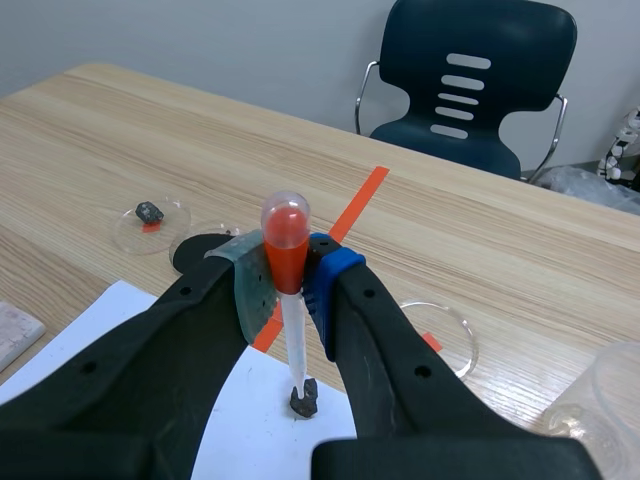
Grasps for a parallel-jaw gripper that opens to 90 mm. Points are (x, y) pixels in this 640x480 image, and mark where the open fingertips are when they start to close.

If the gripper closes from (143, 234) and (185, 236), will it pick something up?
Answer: No

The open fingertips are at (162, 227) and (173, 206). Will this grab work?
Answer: No

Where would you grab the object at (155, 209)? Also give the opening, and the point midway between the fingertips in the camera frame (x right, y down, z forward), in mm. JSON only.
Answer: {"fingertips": [[142, 235], [158, 203]], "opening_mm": 56, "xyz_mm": [-213, -24, 473]}

